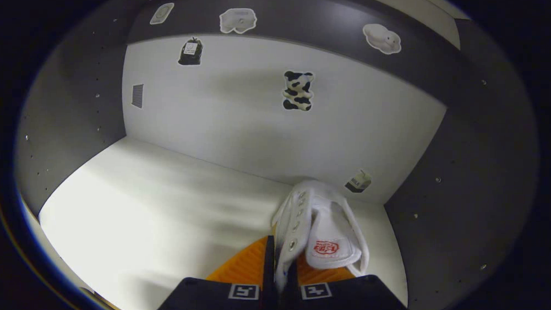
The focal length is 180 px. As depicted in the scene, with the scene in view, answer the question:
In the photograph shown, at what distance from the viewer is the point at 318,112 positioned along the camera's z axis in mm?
199

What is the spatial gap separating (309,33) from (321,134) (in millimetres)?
141

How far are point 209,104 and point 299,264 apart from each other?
8.65 inches

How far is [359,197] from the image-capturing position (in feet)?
0.834

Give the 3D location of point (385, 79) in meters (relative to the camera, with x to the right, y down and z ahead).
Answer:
(0.129, -0.102, 0.161)

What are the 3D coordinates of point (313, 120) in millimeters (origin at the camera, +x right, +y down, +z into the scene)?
(46, -47, 206)

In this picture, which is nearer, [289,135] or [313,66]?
[313,66]

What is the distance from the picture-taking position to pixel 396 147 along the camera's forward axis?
7.93 inches

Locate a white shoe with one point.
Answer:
[320, 227]

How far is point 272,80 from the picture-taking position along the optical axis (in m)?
0.186

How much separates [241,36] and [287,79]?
0.273 feet

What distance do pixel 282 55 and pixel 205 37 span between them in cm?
10.4

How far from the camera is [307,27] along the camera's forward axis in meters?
0.144

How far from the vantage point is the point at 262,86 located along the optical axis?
19.2cm

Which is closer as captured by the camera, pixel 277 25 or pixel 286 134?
pixel 277 25

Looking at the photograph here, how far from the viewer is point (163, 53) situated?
171mm

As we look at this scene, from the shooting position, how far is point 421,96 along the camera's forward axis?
157 millimetres

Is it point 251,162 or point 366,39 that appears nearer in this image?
point 366,39
